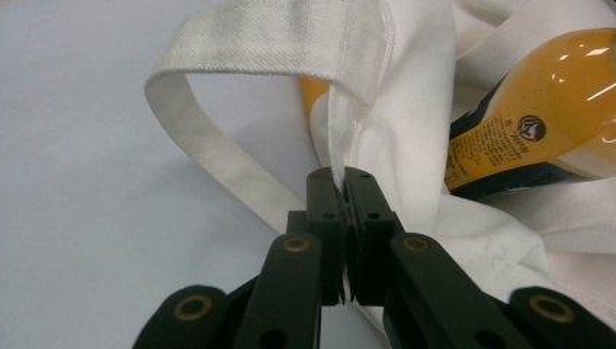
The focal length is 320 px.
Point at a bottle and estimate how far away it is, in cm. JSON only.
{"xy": [552, 124], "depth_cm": 11.8}
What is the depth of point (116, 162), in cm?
19.2
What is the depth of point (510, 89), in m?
0.13
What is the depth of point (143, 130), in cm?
20.1
